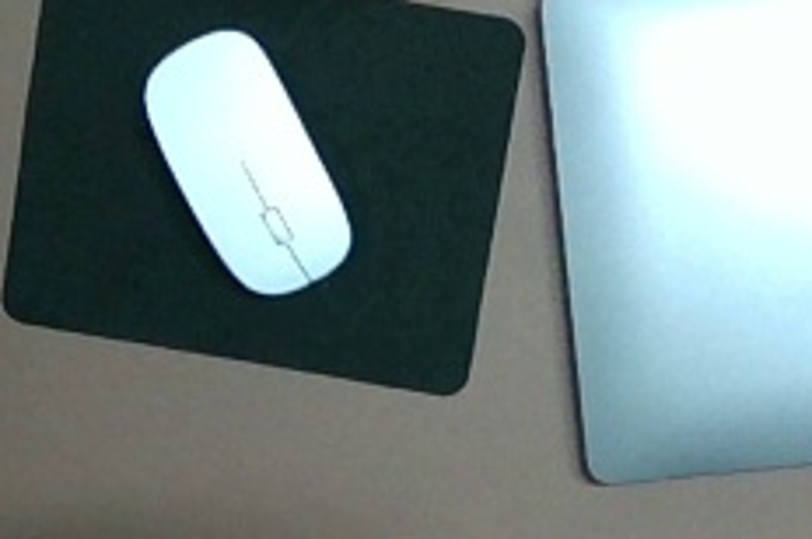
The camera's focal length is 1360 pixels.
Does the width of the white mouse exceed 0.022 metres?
yes
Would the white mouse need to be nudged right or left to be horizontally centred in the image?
right
